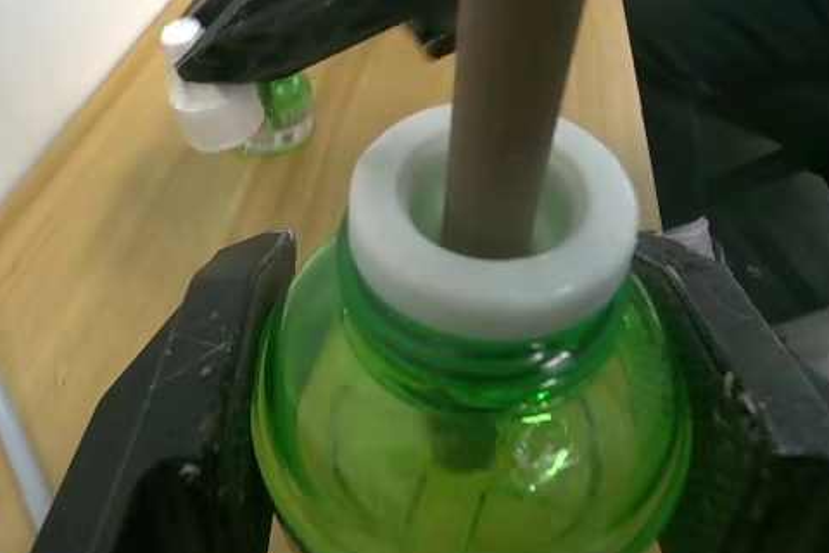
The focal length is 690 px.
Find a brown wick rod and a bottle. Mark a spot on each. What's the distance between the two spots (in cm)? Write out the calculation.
Brown wick rod: at (517, 63), depth ≈ 5.3 cm
Bottle: at (472, 424), depth ≈ 6.1 cm
Gap in the image plane ≈ 3.1 cm
Depth gap = 6.1 - 5.3 = 0.8 cm
Straight-line distance = √(gap in the image plane² + depth gap²) = √(3.1² + 0.8²) = 3.2 cm
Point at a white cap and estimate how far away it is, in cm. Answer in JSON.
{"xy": [221, 118], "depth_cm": 22.3}
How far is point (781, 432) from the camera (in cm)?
5.8
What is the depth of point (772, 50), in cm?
91.9
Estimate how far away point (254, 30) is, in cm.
19.7
